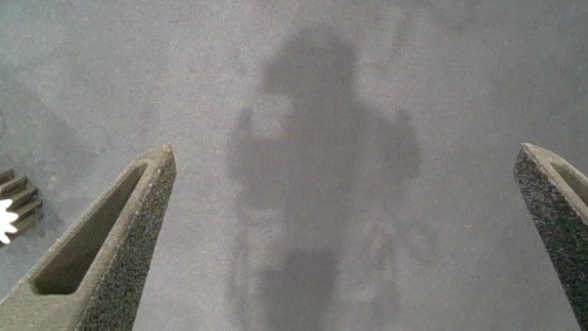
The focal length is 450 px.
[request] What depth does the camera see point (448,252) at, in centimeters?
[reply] ~33.2 centimeters.
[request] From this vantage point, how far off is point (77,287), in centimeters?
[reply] ~7.8 centimeters.
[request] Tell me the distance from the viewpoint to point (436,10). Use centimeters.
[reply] ~29.0 centimeters.
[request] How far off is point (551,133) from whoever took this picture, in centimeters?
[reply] ~30.9 centimeters.
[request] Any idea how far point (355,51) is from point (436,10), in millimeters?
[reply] ~58 millimeters.
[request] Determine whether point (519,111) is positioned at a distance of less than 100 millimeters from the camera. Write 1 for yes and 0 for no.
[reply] 0
